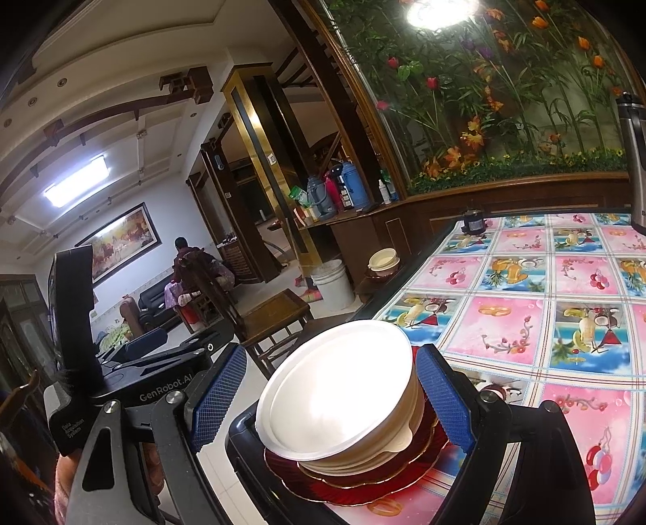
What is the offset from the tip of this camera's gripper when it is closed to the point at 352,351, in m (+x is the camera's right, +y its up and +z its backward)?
(0.021, -0.034, -0.102)

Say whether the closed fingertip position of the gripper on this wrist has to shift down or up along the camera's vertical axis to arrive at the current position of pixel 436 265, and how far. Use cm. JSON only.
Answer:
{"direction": "up", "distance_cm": 6.4}

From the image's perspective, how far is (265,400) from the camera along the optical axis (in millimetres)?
210

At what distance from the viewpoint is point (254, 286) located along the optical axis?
3.963 meters

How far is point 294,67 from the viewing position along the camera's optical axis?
2721 millimetres

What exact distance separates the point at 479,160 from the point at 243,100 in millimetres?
2129

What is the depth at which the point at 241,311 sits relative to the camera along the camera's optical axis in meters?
3.117

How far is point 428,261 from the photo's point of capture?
0.552 m

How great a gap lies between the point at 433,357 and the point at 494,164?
143.7cm

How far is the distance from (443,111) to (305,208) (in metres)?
1.352

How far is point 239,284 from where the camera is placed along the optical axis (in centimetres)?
436.4

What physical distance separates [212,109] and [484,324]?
11.846 ft

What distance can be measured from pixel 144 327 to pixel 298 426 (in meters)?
4.588

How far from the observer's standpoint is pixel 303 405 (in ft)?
0.699

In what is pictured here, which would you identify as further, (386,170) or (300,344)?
(386,170)

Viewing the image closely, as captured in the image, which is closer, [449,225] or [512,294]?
[512,294]

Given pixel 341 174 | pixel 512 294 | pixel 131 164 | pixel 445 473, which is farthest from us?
pixel 131 164

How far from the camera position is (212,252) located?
474.8cm

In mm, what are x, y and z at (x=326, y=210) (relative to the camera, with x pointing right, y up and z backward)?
(-26, 528, -1917)

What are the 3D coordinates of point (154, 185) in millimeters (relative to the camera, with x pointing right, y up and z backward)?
(-3631, 1914, -3941)

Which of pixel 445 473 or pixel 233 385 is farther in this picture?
pixel 445 473

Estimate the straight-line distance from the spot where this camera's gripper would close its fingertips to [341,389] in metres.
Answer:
0.112

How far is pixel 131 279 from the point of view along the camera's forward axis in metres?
3.662

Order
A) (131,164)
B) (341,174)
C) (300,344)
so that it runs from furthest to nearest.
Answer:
(131,164), (341,174), (300,344)

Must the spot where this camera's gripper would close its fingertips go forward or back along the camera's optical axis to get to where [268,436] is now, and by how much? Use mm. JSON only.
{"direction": "forward", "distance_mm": 37}

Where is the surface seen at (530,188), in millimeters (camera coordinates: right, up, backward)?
(1010, 448, -882)

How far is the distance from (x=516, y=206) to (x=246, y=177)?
475.2 centimetres
